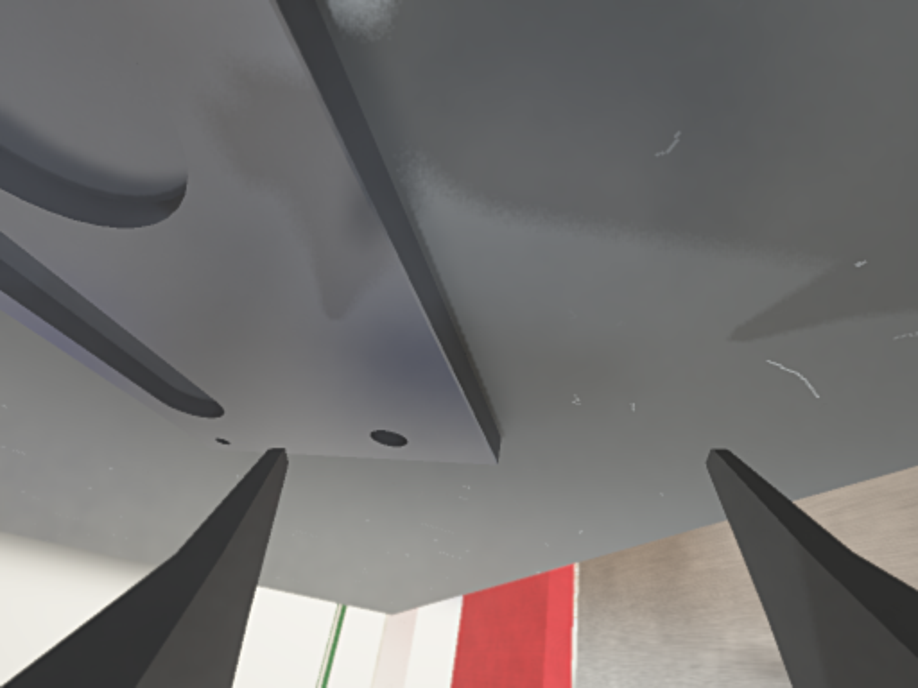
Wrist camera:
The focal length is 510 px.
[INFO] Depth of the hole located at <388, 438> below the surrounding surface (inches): 0.2 in
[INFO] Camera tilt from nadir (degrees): 56°
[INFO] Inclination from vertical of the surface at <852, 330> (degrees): 90°
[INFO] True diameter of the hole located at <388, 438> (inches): 0.5 in
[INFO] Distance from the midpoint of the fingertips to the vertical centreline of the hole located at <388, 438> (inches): 2.6 in
